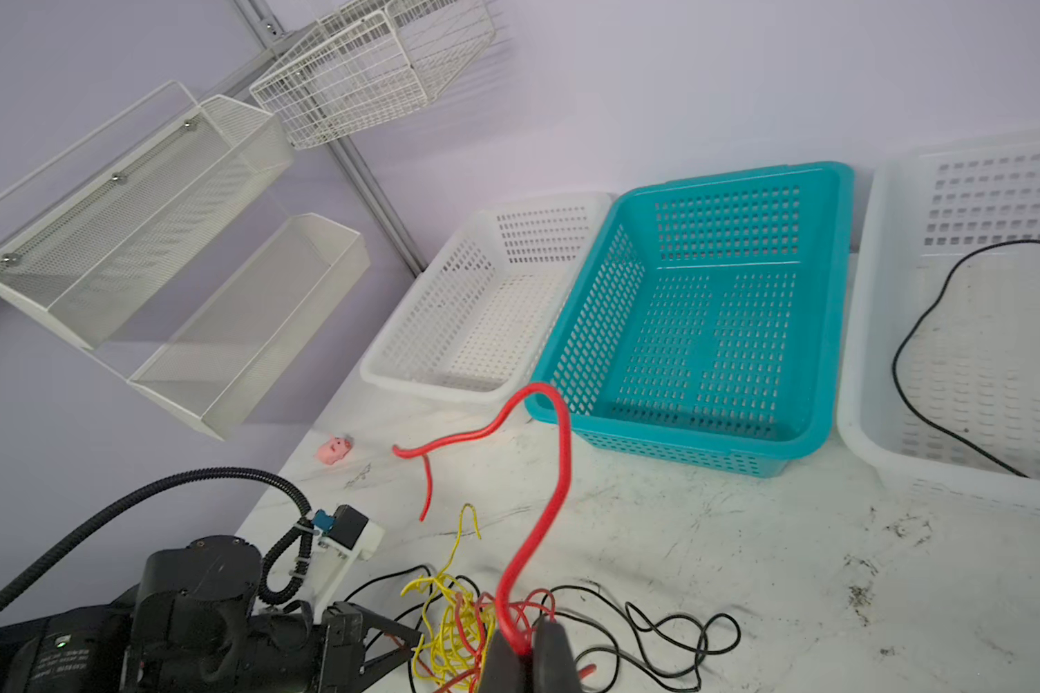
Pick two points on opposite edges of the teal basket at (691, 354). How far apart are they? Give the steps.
Actual span ≈ 26.1 cm
Edge pixels: (569, 296), (841, 324)
Apparent span = sqrt((841 - 569)^2 + (324 - 296)^2) = 273 px
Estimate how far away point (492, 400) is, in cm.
49.2
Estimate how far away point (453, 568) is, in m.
0.51
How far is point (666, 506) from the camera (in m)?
0.45
